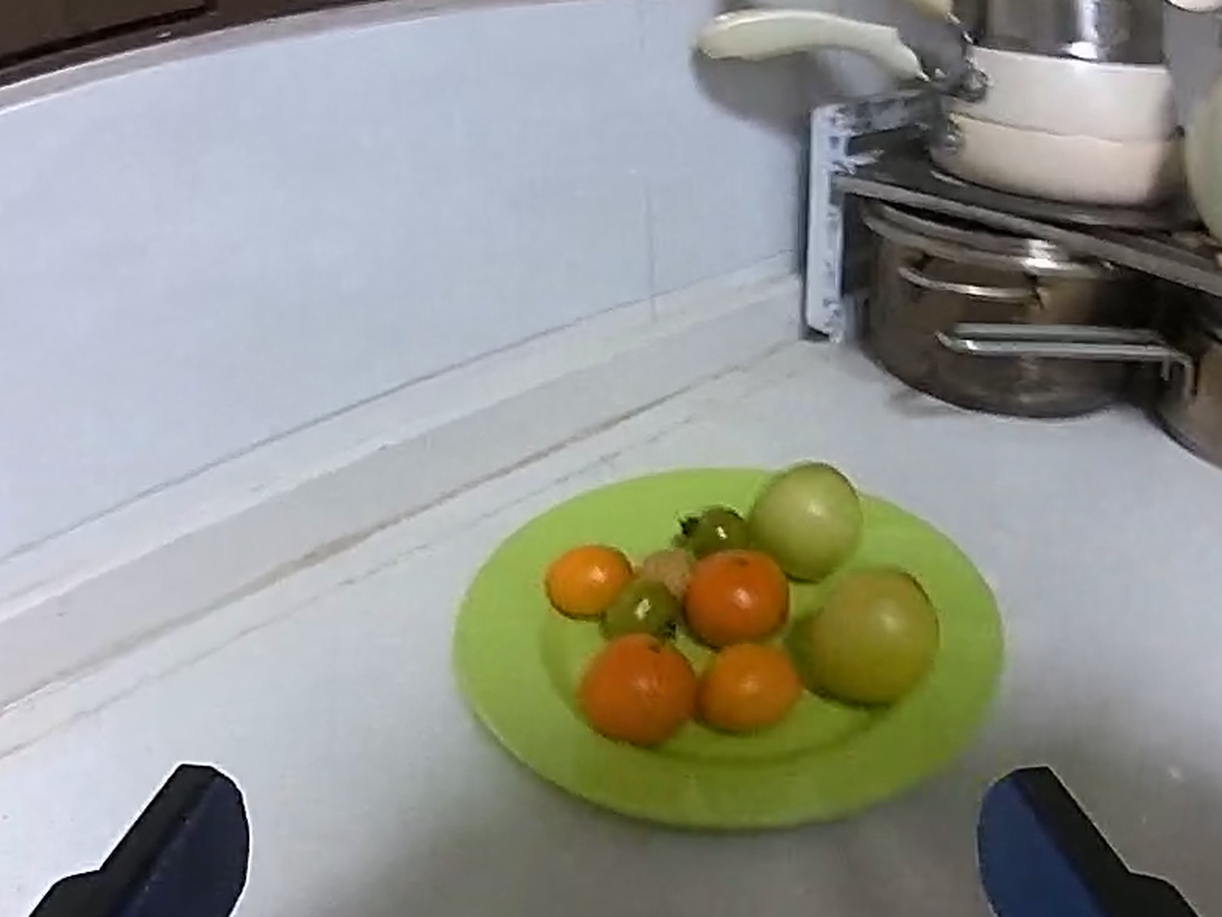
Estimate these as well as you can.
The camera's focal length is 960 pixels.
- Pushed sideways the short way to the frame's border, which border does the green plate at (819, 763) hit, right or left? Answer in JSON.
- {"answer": "right"}
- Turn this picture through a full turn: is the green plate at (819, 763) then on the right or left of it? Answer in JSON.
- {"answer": "right"}
